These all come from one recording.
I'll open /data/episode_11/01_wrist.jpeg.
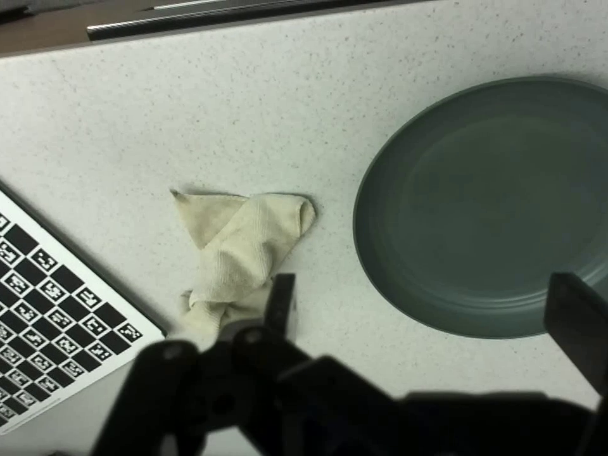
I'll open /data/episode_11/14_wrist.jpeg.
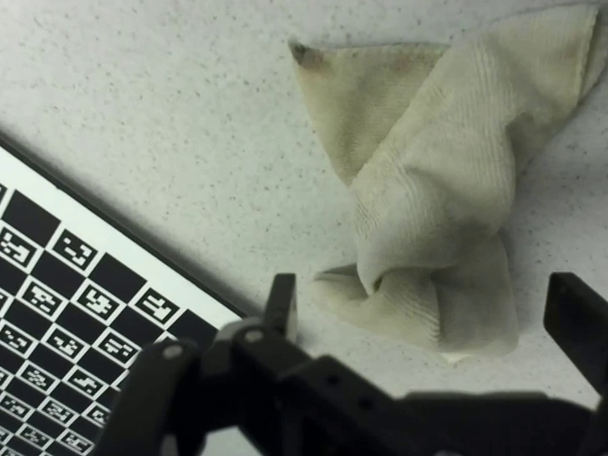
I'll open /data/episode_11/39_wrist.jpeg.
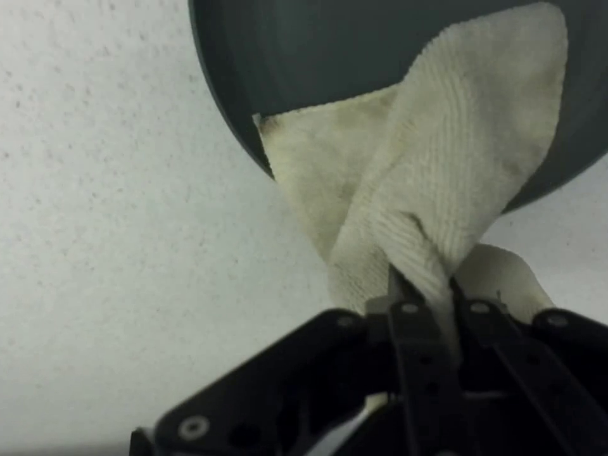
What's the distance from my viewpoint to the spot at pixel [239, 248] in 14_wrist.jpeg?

About 29.1 centimeters from the camera.

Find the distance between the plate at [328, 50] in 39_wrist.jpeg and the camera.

25.3 centimeters from the camera.

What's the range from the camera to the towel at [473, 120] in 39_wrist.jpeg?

15.1 centimeters.

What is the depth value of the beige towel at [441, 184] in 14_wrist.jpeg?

19.8 centimeters or so.

